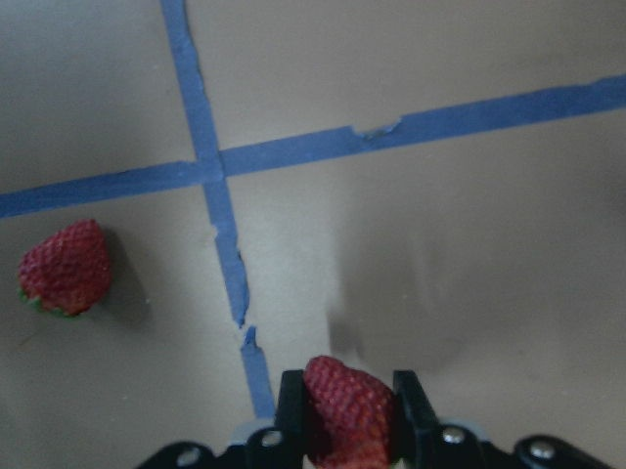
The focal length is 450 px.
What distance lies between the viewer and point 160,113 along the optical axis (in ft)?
0.55

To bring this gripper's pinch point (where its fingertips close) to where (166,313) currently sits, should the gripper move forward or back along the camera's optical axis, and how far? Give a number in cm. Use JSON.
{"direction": "forward", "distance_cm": 2.5}

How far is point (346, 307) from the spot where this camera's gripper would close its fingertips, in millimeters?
32

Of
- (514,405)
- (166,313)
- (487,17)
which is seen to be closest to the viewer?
(487,17)

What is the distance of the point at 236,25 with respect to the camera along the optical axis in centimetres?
15.6

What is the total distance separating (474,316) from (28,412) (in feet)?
0.68

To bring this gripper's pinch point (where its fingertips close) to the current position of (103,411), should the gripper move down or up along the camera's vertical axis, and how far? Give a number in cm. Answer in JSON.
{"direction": "down", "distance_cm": 2.1}

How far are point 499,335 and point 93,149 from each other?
6.57 inches

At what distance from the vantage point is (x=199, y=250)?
0.579 feet

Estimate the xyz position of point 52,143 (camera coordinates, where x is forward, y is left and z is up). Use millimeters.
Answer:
(181, 105, 37)

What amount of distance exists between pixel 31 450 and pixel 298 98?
21.1cm

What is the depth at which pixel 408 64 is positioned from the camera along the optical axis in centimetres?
14.6

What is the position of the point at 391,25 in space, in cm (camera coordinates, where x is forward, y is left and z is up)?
(14.5, -2.5, 6.7)

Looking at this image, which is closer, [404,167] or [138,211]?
[404,167]

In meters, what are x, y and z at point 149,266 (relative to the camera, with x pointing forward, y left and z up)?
(0.183, 0.066, -0.012)

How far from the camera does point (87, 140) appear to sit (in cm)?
17.7

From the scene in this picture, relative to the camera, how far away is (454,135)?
0.484 feet

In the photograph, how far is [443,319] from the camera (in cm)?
16.1

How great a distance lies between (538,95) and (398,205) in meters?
0.06

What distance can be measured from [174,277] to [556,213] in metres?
0.14

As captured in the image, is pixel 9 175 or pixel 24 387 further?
pixel 24 387

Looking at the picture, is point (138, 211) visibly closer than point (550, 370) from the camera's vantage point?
No

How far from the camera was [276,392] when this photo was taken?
0.18 meters

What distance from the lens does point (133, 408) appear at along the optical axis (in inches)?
7.86

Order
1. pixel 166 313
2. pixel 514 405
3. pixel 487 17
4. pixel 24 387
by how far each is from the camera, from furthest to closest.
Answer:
pixel 24 387, pixel 166 313, pixel 514 405, pixel 487 17

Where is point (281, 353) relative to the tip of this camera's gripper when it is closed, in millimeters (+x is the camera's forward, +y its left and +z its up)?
(18, 25, 12)

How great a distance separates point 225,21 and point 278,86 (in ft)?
0.10
